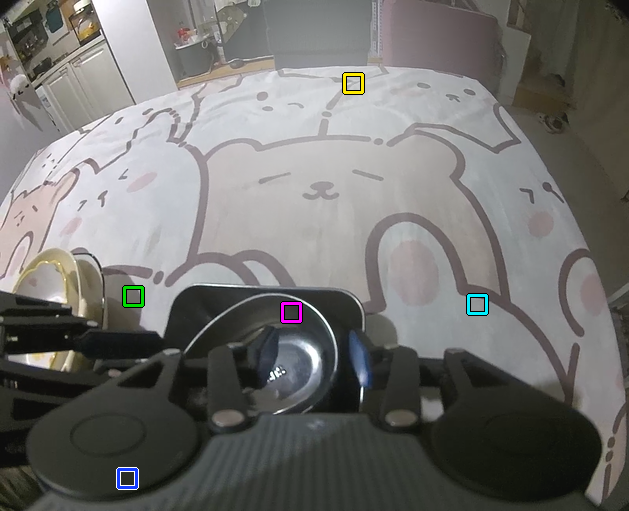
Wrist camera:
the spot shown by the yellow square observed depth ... 42.5 centimeters
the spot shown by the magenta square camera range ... 18.5 centimeters
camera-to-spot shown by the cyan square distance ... 22.4 centimeters
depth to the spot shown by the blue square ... 3.3 centimeters
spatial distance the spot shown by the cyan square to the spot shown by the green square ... 33.0 centimeters
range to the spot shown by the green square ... 26.0 centimeters
